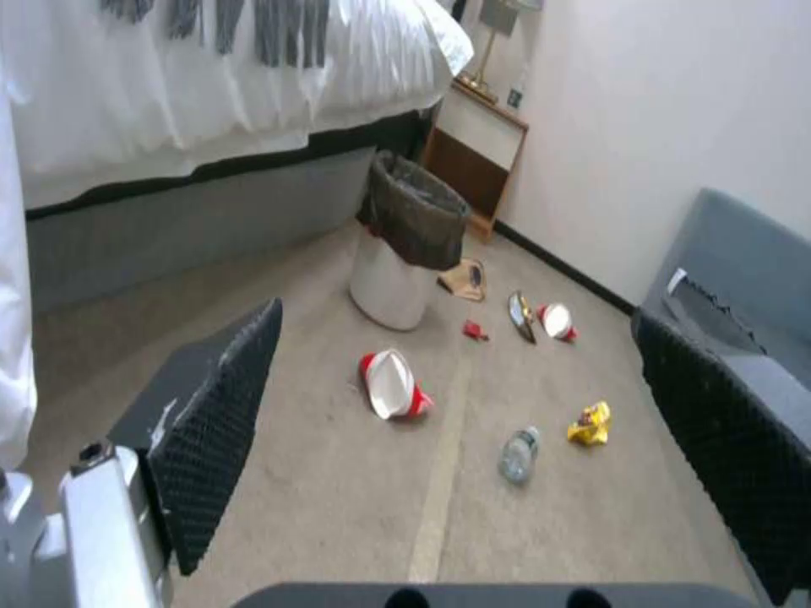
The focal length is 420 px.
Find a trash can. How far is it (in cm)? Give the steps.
Pixel: (412, 214)
Edges: (361, 233), (461, 254)
Size in the image = √((461 − 361)² + (254 − 233)²) = 102 px
True size ≈ 23.6 cm
Depth = focal length × true size ÷ size in the image = 420 × 23.6 ÷ 102 = 97.2 cm
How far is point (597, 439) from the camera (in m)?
1.037
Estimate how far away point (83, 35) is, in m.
0.381
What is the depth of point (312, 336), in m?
0.857
